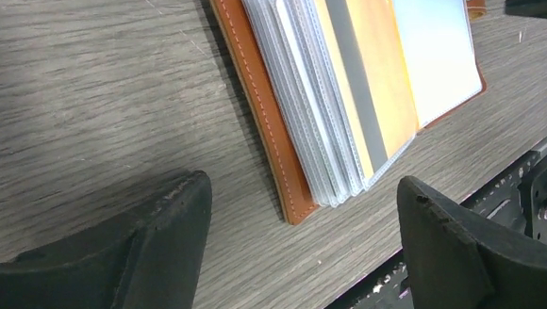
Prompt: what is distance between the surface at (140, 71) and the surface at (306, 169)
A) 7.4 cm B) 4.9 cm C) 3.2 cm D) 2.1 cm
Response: A)

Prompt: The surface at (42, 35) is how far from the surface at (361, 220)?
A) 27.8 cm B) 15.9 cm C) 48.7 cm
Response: B)

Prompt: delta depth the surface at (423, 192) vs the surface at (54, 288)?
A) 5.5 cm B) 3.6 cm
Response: A)

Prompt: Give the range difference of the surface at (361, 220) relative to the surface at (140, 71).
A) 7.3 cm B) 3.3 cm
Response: A)

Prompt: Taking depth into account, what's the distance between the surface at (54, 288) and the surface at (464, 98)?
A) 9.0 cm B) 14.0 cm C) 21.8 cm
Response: C)

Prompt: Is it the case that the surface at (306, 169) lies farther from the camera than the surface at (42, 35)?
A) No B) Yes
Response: B)

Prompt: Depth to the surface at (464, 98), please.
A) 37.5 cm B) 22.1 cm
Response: B)

